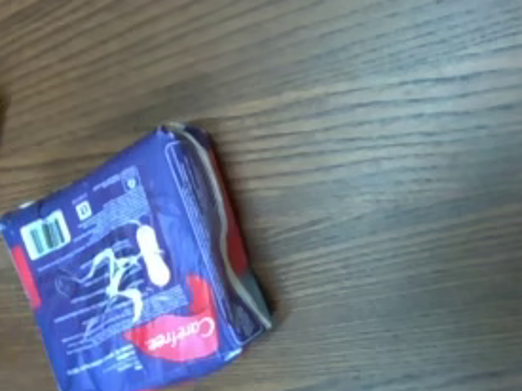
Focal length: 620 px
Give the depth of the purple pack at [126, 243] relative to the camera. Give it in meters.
0.314 m.
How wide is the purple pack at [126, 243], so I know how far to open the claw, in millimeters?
124 mm.
